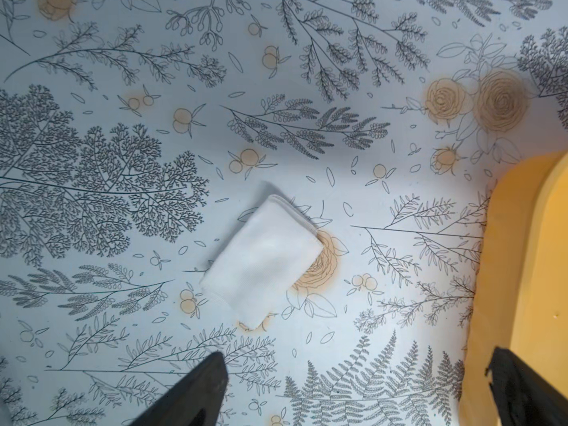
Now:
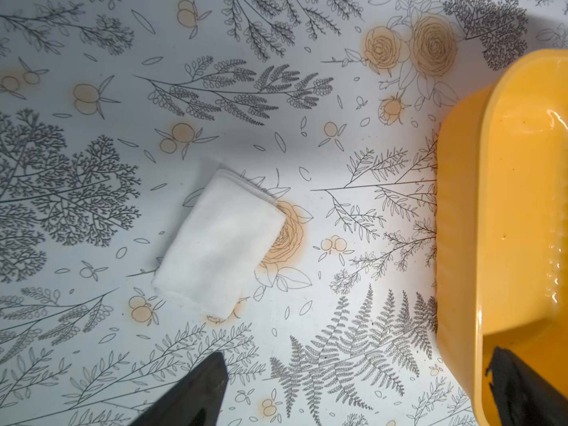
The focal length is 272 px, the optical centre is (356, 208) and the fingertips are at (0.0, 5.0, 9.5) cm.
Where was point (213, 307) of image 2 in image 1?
[245, 315]
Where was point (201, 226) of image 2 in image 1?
[249, 240]
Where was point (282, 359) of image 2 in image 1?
[296, 381]
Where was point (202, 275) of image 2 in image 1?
[241, 284]
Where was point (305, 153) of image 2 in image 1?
[351, 190]
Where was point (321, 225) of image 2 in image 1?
[355, 261]
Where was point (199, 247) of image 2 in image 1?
[243, 259]
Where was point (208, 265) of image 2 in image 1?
[248, 277]
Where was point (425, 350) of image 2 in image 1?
[443, 416]
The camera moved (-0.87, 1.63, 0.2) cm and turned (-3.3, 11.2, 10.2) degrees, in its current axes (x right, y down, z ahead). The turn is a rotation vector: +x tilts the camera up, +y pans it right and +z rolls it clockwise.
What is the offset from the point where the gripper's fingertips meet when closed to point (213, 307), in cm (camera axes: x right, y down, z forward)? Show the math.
Same point in image 1: (245, 315)
Lens distortion: small
Corrected for the turn = (245, 315) rotated by (3.3, -11.2, -10.2) degrees = (203, 331)
Disparity in y = 331 − 307 = 24 px
Pixels from centre = 331 − 208 = 123 px
Depth = (focal length × move down − pixels from centre × move ahead) / disparity = (272 × 1.63 − 123 × 0.2) / 24 = (443.36 − 24.6) / 24 = 418.76 / 24 = 17.4 cm
Right of the camera ≈ -9.2 cm
Down from the camera ≈ 5.9 cm
From the fingertips = (right, down, depth) − fingertips = (-9.2, 5.9, 17.4) − (0.0, 5.0, 9.5) = (-9.2, 0.9, 7.9) cm
Between the fingers? no
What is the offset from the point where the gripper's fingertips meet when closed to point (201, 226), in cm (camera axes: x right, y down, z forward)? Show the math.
Same point in image 1: (249, 240)
Lens distortion: small
Corrected for the turn = (249, 240) rotated by (3.3, -11.2, -10.2) degrees = (190, 252)
Disparity in y = 252 − 226 = 26 px
Pixels from centre = 252 − 208 = 44 px
Depth = (focal length × move down − pixels from centre × move ahead) / disparity = (272 × 1.63 − 44 × 0.2) / 26 = (443.36 − 8.8) / 26 = 434.56 / 26 = 16.7 cm
Right of the camera = (x − centre x) × depth / focal length = (201 − 356) × 16.7 / 272 = -9.5 cm
Down from the camera = (y − centre y) × depth / focal length = (226 − 208) × 16.7 / 272 = 1.1 cm
From the fingertips = (right, down, depth) − fingertips = (-9.5, 1.1, 16.7) − (0.0, 5.0, 9.5) = (-9.5, -3.9, 7.2) cm
Between the fingers? no
